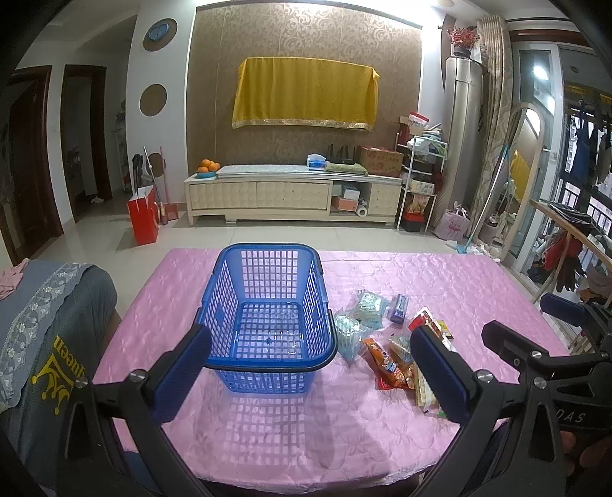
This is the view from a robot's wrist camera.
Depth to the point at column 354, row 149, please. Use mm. 1834 mm.
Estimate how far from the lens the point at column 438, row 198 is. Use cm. 174.9 cm.
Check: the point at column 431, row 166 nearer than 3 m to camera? Yes.
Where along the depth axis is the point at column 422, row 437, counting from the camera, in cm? 23.7 cm.
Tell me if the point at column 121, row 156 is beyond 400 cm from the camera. No.
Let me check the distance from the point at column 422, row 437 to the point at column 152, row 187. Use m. 2.017 m.
